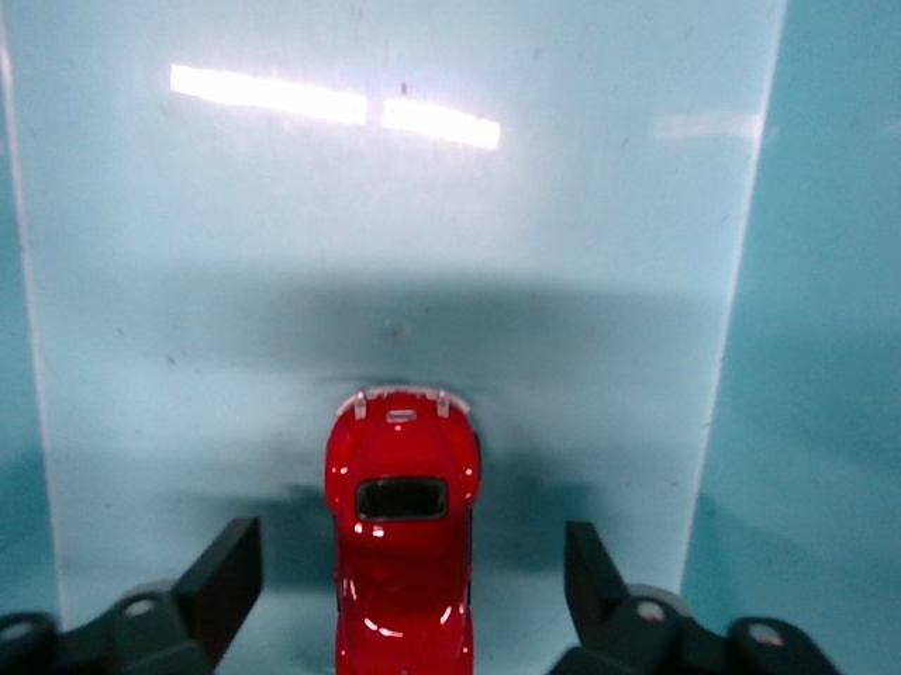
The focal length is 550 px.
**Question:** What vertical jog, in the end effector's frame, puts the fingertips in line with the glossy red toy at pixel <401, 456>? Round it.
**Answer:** The up/down move of the end effector in its own frame that lines it up with the glossy red toy at pixel <401, 456> is 3 cm up.

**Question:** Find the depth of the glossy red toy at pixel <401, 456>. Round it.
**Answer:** From where the picture was taken, the glossy red toy at pixel <401, 456> is about 14 cm away.

